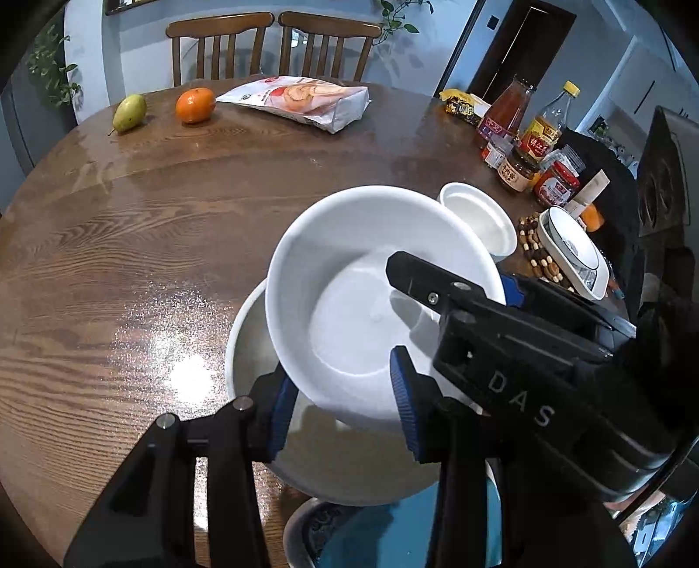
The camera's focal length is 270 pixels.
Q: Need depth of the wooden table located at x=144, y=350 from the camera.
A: Looks like 14 centimeters.
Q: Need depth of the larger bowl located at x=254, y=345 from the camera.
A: Looks like 13 centimeters.
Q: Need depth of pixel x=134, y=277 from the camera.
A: Looks like 17 centimeters.
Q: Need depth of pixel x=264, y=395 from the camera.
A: Looks like 8 centimeters.
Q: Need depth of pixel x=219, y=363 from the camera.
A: Looks like 16 centimeters.
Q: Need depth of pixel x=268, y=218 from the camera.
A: Looks like 23 centimeters.
